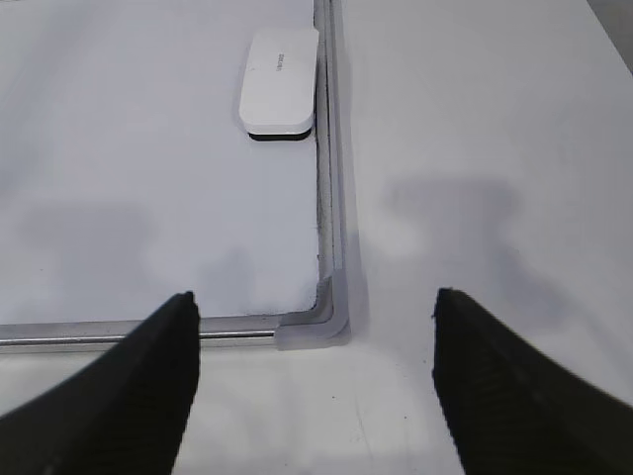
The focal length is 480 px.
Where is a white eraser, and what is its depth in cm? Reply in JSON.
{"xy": [280, 74], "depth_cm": 43.1}
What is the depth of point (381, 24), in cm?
49.2
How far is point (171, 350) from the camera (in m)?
0.099
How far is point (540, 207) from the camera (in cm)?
35.9
